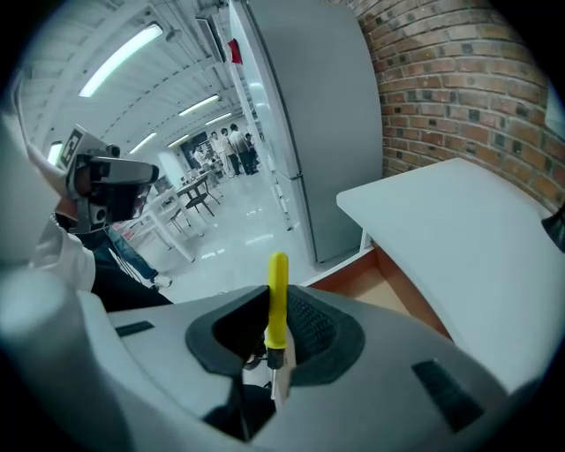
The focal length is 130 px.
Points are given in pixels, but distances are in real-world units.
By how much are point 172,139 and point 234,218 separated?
14.877 ft

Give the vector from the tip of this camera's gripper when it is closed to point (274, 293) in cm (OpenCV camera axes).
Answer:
(0.3, 1.0, 0.2)

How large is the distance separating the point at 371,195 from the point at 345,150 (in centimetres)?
45.3

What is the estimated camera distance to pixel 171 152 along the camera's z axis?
12.374 feet

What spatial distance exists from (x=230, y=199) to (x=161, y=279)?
6.233 feet

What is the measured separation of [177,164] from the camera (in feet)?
13.308

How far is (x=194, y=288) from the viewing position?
3.564 feet

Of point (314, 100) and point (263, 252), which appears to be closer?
point (314, 100)

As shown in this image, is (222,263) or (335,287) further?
(222,263)

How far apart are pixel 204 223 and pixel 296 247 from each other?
1.747 m

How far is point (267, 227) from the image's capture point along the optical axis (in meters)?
1.557

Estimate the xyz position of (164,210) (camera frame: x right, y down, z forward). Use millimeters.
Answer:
(-1467, -139, 1390)

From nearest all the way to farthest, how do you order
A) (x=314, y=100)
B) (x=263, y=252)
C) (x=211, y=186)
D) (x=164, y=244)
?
1. (x=314, y=100)
2. (x=263, y=252)
3. (x=164, y=244)
4. (x=211, y=186)

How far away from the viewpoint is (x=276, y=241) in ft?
4.334

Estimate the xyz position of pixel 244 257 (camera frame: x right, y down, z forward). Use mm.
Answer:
(-352, 356, 1271)

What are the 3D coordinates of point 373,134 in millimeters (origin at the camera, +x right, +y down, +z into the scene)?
(472, -435, 516)

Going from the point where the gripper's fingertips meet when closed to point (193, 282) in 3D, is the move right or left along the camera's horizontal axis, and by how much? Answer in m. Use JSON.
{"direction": "left", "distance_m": 0.866}

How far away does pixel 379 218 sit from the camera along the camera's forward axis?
0.561 ft

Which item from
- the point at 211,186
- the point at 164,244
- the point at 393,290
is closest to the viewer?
the point at 393,290

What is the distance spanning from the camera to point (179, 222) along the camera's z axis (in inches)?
100.54

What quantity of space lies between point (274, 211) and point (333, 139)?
133.7 centimetres

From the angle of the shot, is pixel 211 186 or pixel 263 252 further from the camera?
pixel 211 186

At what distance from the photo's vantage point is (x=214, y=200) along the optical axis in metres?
2.956

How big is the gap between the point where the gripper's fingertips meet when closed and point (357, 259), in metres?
0.270

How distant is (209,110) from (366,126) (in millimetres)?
5198

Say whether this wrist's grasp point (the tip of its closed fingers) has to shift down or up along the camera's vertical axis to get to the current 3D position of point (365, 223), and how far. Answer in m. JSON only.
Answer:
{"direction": "up", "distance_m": 0.050}

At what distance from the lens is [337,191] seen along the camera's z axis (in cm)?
65.1
